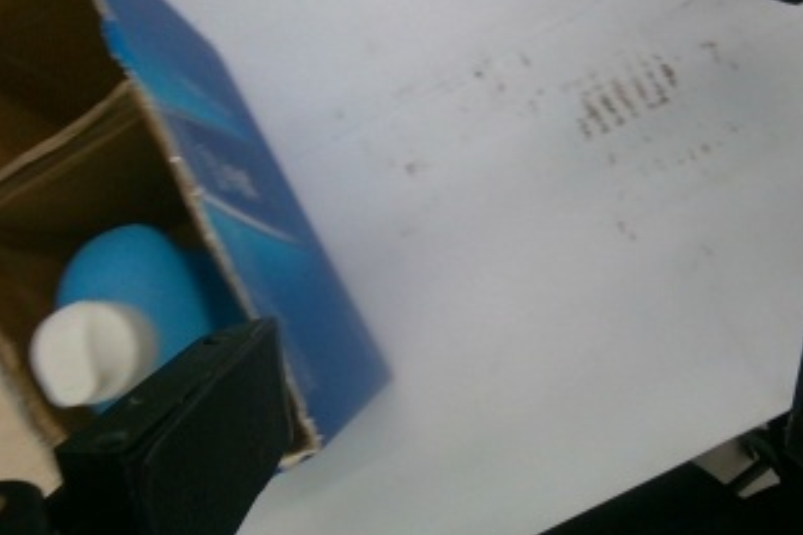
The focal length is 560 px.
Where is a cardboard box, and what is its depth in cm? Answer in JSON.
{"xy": [81, 150], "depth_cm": 21.9}
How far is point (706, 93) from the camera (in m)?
0.368
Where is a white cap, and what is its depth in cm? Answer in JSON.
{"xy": [93, 345], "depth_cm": 17.1}
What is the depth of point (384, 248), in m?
0.370
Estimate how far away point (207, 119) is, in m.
0.262
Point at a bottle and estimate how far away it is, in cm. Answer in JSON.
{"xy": [145, 297], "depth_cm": 19.7}
